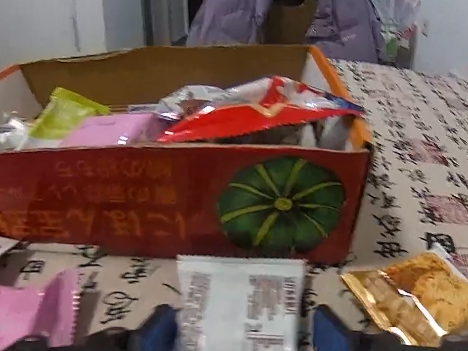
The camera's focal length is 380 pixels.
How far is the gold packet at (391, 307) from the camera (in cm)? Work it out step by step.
Real span ≈ 1.8 cm
Endpoints: (376, 326), (404, 291)
Span in the image = sqrt((404 - 376)^2 + (326 - 291)^2) = 45 px
Distance = focal length * real span / span in the image = 380 * 1.8 / 45 = 15.2 cm
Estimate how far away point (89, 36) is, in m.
2.358
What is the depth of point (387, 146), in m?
0.315
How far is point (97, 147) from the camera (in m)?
0.155
